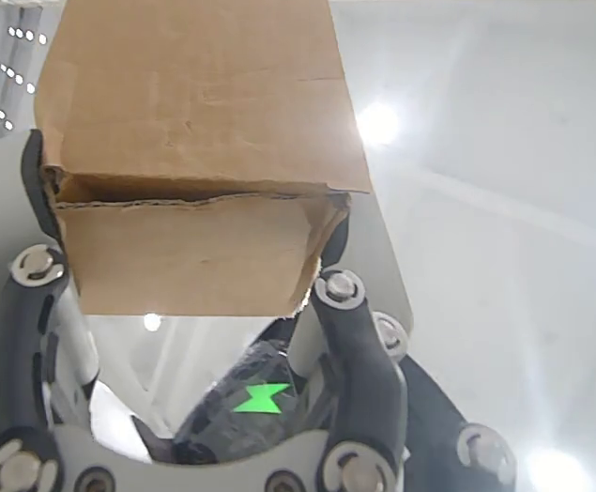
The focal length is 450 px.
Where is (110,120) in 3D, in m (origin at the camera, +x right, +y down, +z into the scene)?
(-0.041, -0.028, 0.093)

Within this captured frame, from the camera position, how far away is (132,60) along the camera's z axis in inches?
4.01

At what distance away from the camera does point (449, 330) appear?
7.28m

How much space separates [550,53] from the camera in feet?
18.74

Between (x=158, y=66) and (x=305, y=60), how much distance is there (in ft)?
0.13

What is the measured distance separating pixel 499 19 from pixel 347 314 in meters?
6.96

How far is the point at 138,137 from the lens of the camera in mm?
93

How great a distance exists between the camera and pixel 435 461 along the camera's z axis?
0.09m

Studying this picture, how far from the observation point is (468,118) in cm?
645.1

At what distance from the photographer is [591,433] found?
6.37m

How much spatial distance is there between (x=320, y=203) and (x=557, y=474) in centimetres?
776.7

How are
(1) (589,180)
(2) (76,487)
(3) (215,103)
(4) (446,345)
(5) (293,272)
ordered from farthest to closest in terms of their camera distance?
(4) (446,345), (1) (589,180), (5) (293,272), (3) (215,103), (2) (76,487)

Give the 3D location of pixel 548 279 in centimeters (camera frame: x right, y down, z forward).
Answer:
(306.2, 38.1, 641.3)

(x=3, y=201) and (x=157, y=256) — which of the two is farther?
(x=157, y=256)

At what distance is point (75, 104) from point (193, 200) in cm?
3.6

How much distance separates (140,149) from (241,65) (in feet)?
0.12

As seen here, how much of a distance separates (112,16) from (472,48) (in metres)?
7.00

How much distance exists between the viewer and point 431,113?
6707 mm

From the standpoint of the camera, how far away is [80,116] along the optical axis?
0.09 metres

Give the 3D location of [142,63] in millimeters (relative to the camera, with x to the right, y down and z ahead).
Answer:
(-38, -45, 102)

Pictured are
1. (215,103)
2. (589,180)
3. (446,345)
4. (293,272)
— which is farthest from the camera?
(446,345)
